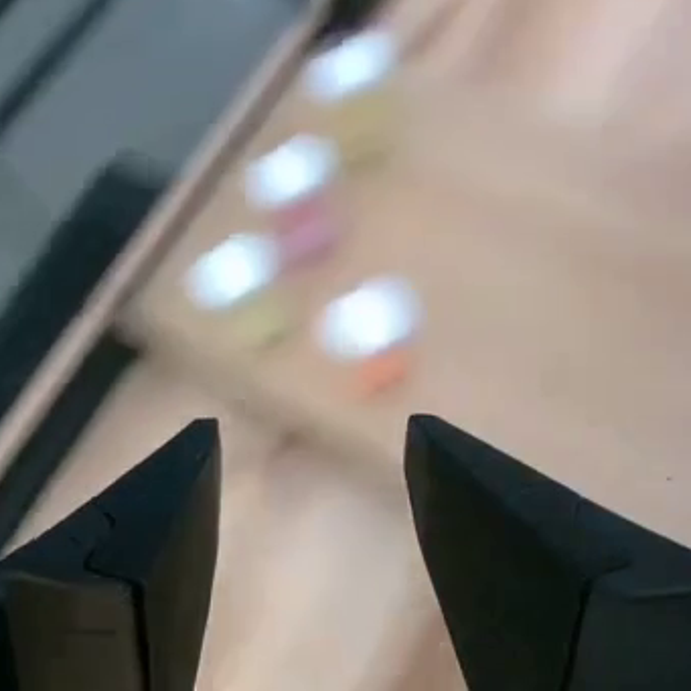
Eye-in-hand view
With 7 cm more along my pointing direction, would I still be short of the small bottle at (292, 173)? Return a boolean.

true

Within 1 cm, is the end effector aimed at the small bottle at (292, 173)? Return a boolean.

false

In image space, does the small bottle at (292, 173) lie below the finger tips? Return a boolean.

false

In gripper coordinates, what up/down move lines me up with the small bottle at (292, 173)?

2.5 cm up

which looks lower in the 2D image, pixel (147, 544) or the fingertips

pixel (147, 544)

